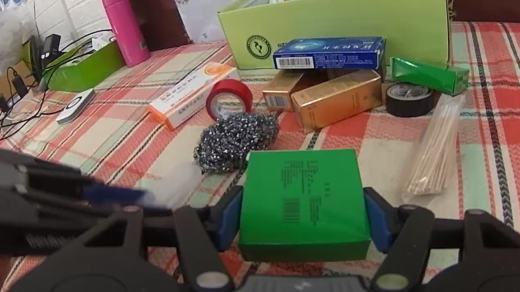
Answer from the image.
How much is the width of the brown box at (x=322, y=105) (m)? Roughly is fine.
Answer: 0.04 m.
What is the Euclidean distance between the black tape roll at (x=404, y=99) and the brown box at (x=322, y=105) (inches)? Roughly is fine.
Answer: 3 in.
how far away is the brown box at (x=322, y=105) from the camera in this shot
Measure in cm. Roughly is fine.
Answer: 26 cm.
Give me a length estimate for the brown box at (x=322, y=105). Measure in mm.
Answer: 82 mm.
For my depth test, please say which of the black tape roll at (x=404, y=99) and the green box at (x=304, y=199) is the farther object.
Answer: The black tape roll.
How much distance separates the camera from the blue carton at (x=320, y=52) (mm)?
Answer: 293 mm.
